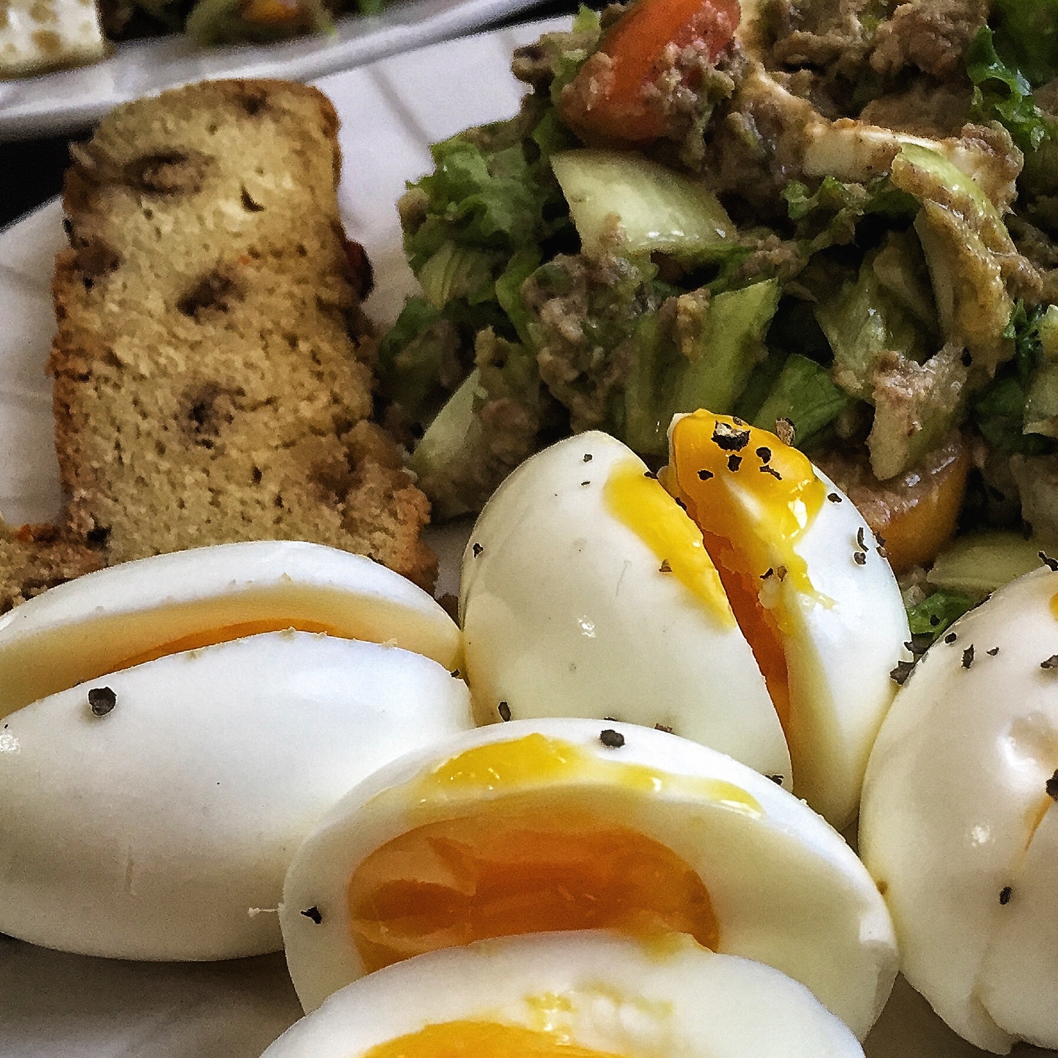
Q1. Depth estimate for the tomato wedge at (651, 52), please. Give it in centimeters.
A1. 21.9

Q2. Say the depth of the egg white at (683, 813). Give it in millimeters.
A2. 147

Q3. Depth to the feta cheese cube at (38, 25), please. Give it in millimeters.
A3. 297

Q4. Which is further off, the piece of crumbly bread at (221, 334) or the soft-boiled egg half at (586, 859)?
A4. piece of crumbly bread

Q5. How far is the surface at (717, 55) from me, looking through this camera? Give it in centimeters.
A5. 22.2

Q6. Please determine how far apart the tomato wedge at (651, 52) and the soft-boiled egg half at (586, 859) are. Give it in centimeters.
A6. 11.8

